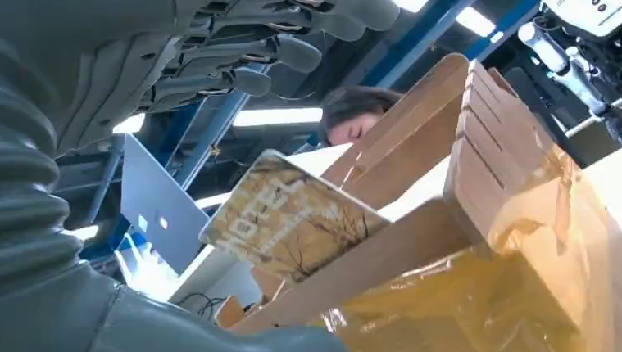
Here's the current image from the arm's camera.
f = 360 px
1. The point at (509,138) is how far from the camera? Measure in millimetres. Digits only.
138
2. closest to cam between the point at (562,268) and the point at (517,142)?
point at (562,268)
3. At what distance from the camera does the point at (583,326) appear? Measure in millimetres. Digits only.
78
